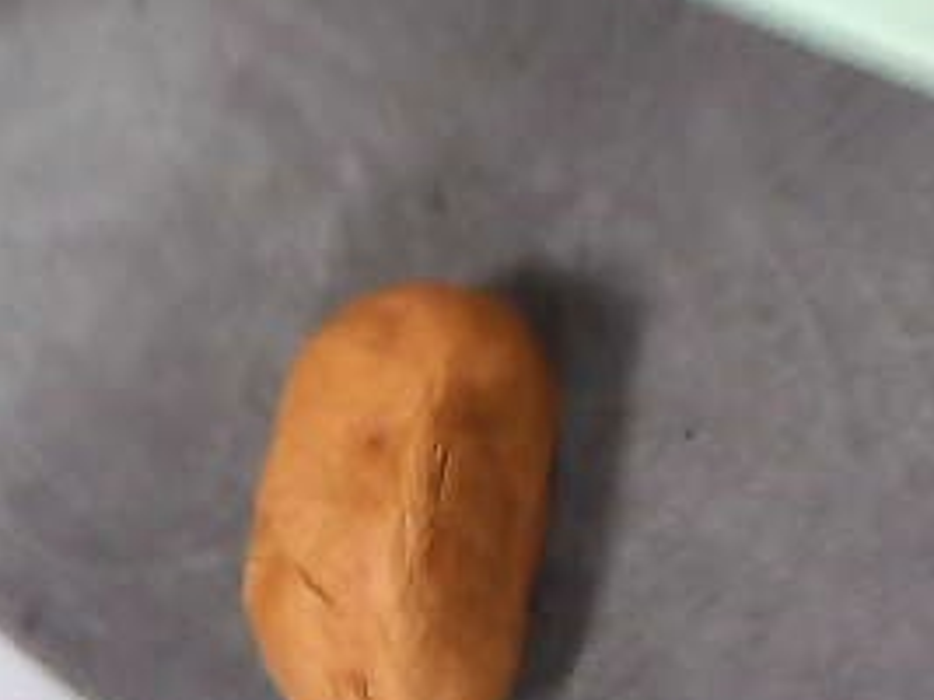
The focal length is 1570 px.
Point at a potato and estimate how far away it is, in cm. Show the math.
Pixel: (407, 470)
Edges: (262, 494), (540, 547)
Span in the image = √((540 - 262)² + (547 - 494)²) = 283 px
True span ≈ 5.6 cm
Distance = focal length × true span / span in the image = 1570 × 5.6 / 283 = 31.1 cm
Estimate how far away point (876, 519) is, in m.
0.302
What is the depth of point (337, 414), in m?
0.305
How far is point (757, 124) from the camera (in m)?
0.331
